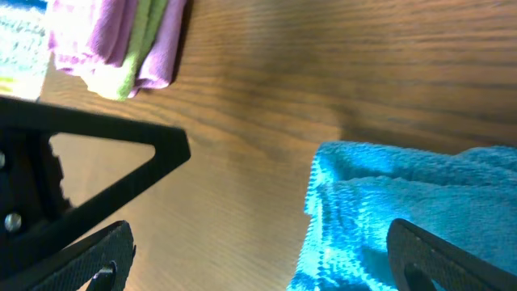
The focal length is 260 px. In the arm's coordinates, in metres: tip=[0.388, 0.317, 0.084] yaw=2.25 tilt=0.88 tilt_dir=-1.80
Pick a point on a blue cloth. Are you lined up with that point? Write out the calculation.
Blue cloth: pixel (377, 184)
Spot straight below the gripper: (311, 230)
Gap right in the image ≈ 0.032 m
Gap up in the image ≈ 0.022 m
Image right, in the arm's axes = (cos(yaw), sin(yaw)) = (cos(2.25), sin(2.25)) = (-0.628, 0.778)
Image up, in the arm's axes = (-sin(yaw), cos(yaw)) = (-0.778, -0.628)
Move = gap right × image right + gap up × image up = 0.032 × (-0.628, 0.778) + 0.022 × (-0.778, -0.628) = (-0.037, 0.011) m
Goal = tip + move = (0.388, 0.317) + (-0.037, 0.011) = (0.351, 0.328) m
Length of the move = √((-0.037)² + 0.011²) = 0.039 m
Lined up (within 0.02 m)? 0.039 ≥ 0.02, so no
